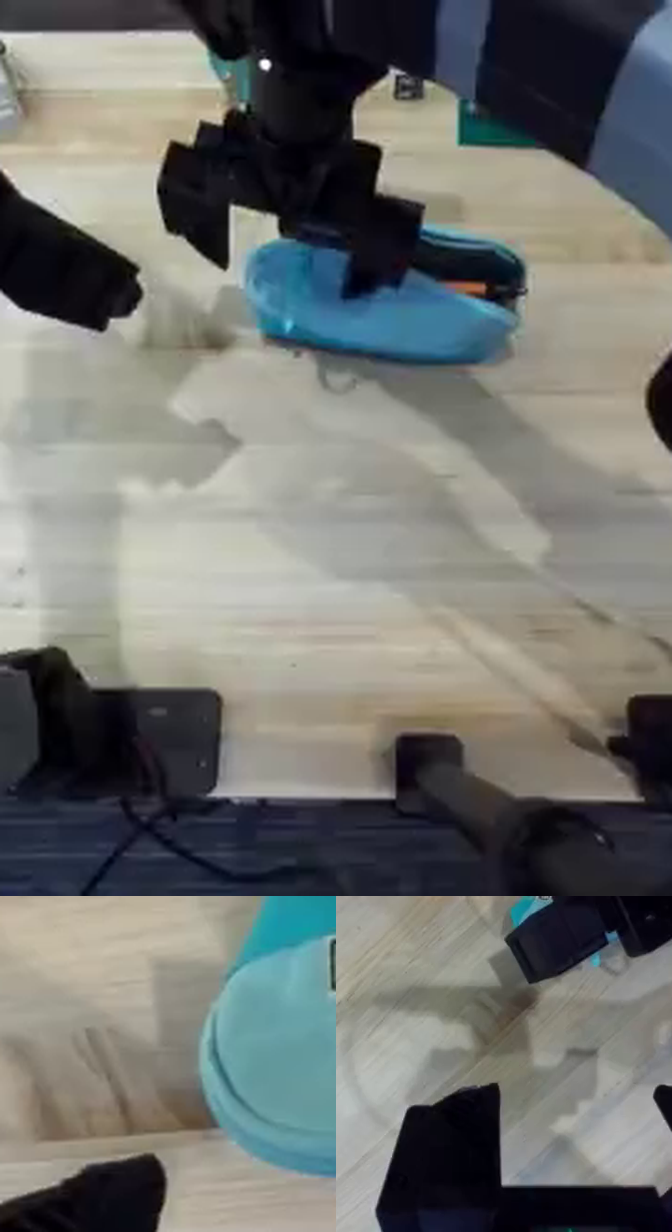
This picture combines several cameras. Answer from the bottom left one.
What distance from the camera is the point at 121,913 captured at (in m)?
0.27

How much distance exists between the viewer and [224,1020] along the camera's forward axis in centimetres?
22.2

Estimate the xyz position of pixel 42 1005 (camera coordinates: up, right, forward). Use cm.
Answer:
(2.1, -4.4, 29.6)

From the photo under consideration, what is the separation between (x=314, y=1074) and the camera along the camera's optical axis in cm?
18.9

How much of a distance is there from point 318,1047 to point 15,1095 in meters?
0.16

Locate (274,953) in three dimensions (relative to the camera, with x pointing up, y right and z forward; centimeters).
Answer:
(3.2, 3.1, 22.1)

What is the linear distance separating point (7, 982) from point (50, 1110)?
0.05m

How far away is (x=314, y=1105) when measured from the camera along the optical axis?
183 mm

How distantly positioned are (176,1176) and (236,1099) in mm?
118

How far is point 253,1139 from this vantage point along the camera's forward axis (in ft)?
0.62

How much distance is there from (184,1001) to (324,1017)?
85 mm

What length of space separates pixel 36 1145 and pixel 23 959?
80mm

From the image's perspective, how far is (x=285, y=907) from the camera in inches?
8.96

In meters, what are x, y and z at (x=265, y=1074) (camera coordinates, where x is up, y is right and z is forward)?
(-0.003, 0.025, 0.199)

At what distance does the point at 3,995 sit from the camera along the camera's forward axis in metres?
0.30

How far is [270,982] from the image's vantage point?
0.22 meters

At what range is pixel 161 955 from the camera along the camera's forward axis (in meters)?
0.27
